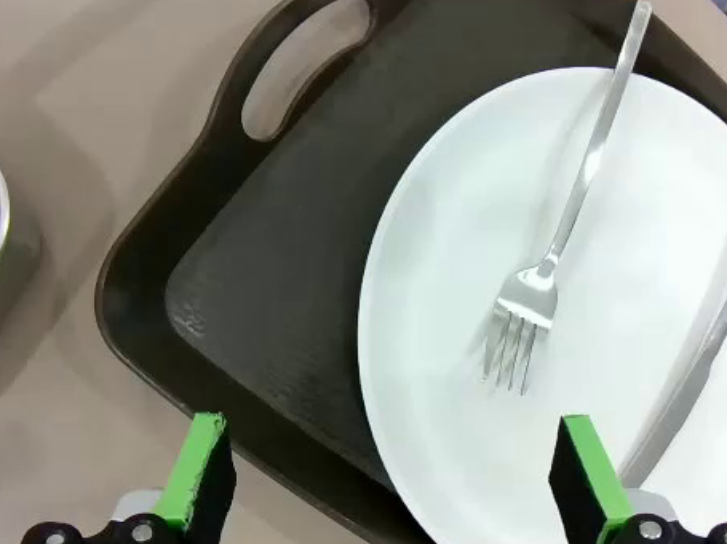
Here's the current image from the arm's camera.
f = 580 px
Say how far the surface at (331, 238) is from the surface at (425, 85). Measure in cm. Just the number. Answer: 8.5
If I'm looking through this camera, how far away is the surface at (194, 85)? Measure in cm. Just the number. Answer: 24.9
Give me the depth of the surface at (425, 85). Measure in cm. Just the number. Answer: 26.2
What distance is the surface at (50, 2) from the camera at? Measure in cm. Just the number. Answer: 24.4
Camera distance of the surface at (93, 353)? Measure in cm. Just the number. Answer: 23.2
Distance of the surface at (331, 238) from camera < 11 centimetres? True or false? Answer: false
